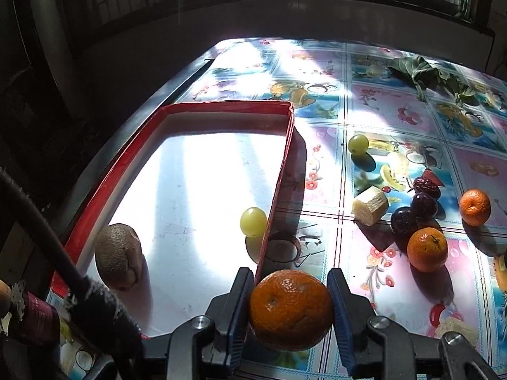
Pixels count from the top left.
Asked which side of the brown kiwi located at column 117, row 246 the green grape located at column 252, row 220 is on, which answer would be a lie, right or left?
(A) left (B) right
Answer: A
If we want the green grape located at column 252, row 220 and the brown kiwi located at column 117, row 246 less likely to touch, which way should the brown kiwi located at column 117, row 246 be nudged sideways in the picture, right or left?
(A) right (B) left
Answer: B
